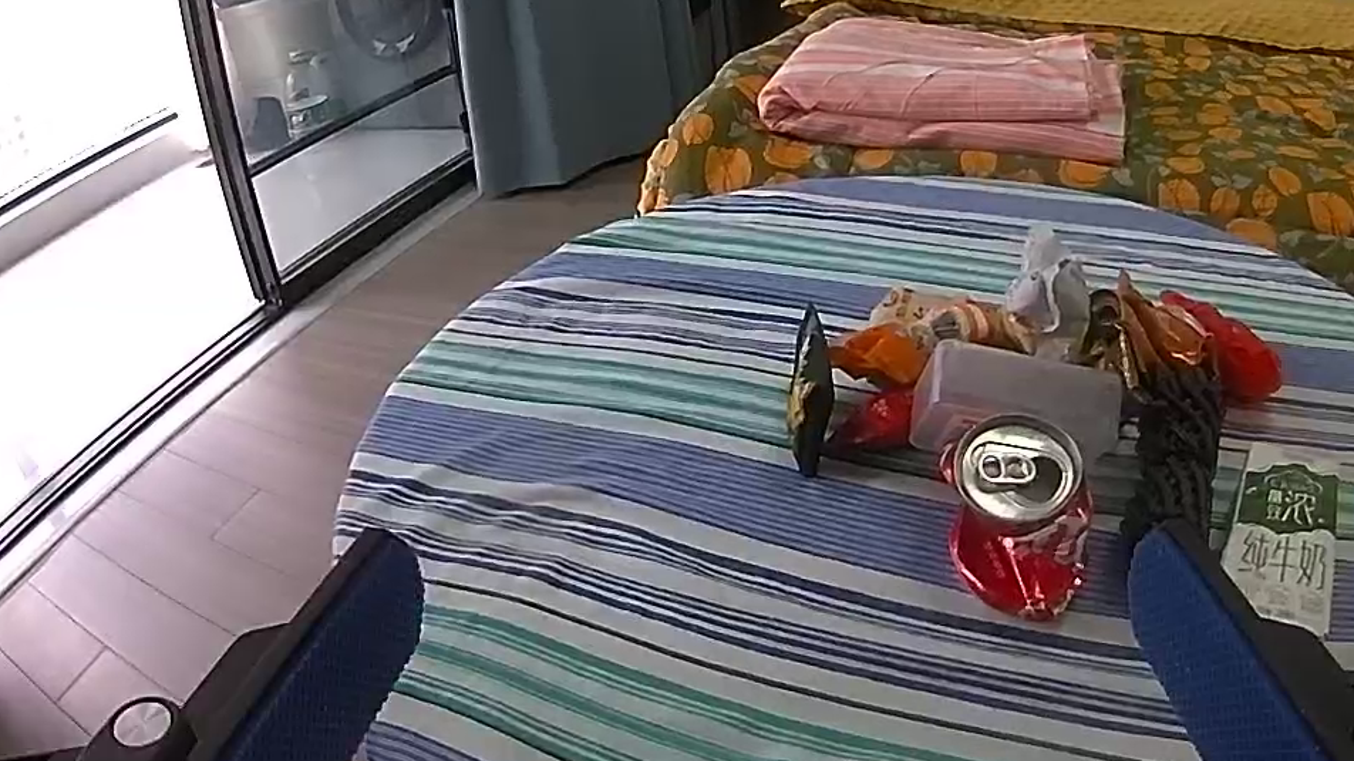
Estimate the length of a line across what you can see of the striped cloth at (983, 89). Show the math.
Real size ≈ 34.3 cm
Edge pixels: (773, 74), (1122, 100)
Apparent size = √((1122 − 773)² + (100 − 74)²) = 350 px
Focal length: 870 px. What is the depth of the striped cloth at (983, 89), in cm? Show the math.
Distance from the camera = focal length × real size ÷ apparent size = 870 × 34.3 ÷ 350 = 85.3 cm
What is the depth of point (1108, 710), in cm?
28.6
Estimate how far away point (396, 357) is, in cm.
143.2
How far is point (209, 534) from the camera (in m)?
1.030
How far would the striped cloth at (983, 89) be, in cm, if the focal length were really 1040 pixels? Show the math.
Distance from the camera = focal length × real size ÷ apparent size = 1040 × 34.3 ÷ 350 = 101.9 cm
